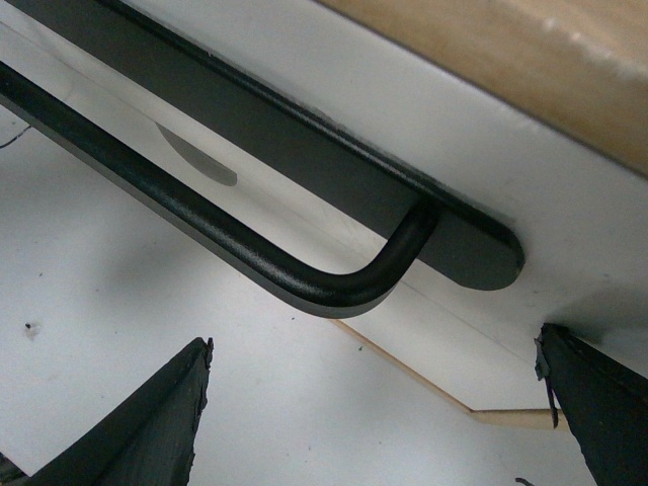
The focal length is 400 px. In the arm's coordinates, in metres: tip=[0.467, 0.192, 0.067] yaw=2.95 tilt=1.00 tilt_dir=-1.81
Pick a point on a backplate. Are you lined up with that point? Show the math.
Backplate: pixel (486, 254)
Spot straight below the gripper: (356, 338)
Offset right in the picture ≈ 0.023 m
Offset up in the picture ≈ 0.011 m
Picture right, in the arm's axes = (cos(yaw), sin(yaw)) = (cos(2.95), sin(2.95)) = (-0.982, 0.190)
Picture up, in the arm's axes = (-sin(yaw), cos(yaw)) = (-0.190, -0.982)
Move = offset right × picture right + offset up × picture up = 0.023 × (-0.982, 0.190) + 0.011 × (-0.190, -0.982) = (-0.025, -0.006) m
Target = tip + move = (0.467, 0.192) + (-0.025, -0.006) = (0.442, 0.186) m
Distance to move = √((-0.025)² + (-0.006)²) = 0.026 m
Lined up (within 0.02 m)? 0.026 ≥ 0.02, so no
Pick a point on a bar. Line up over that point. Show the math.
Bar: pixel (395, 254)
Spot straight below the gripper: (356, 338)
Offset right in the picture ≈ 0.004 m
Offset up in the picture ≈ 0.009 m
Picture right, in the arm's axes = (cos(yaw), sin(yaw)) = (cos(2.95), sin(2.95)) = (-0.982, 0.190)
Picture up, in the arm's axes = (-sin(yaw), cos(yaw)) = (-0.190, -0.982)
Move = offset right × picture right + offset up × picture up = 0.004 × (-0.982, 0.190) + 0.009 × (-0.190, -0.982) = (-0.006, -0.008) m
Target = tip + move = (0.467, 0.192) + (-0.006, -0.008) = (0.461, 0.184) m
Distance to move = √((-0.006)² + (-0.008)²) = 0.010 m
Lined up to begin with (within 0.02 m)? 0.010 < 0.02, so yes
